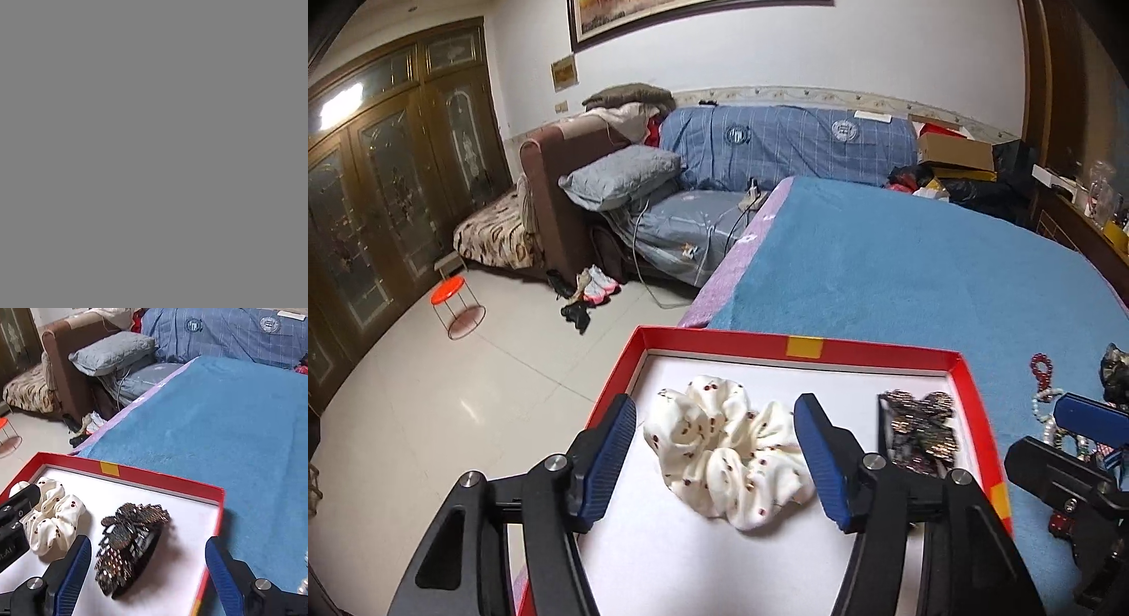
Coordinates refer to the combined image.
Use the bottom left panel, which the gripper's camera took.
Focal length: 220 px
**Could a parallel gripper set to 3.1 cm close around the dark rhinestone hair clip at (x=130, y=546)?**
no

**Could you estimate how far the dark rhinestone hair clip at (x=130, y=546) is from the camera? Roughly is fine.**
~17 cm

